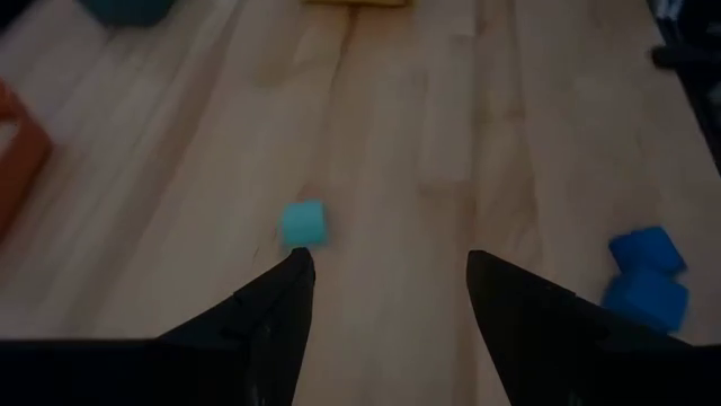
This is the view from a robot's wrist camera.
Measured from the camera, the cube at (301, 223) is 0.258 m away.
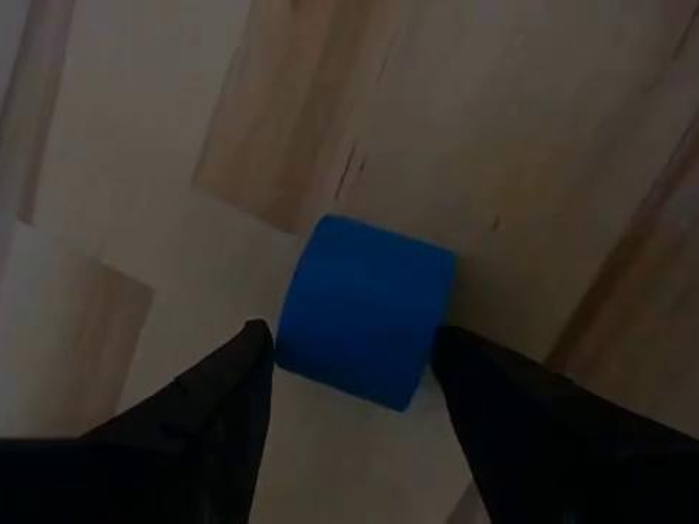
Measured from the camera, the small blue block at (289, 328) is 0.089 m away.
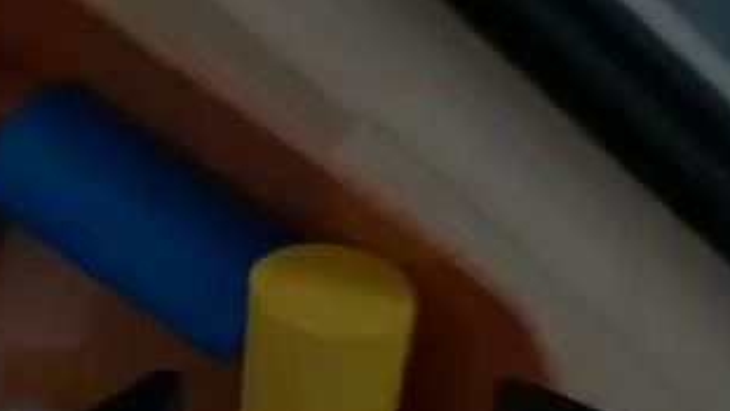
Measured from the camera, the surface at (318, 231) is 0.147 m away.
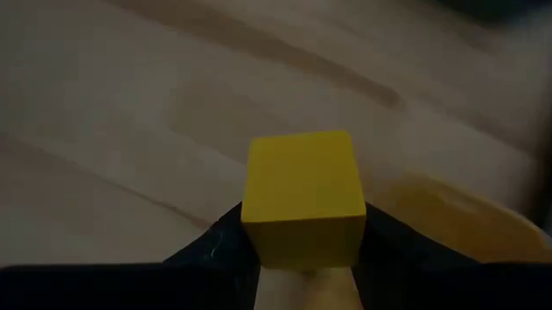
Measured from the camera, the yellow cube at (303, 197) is 0.075 m away.
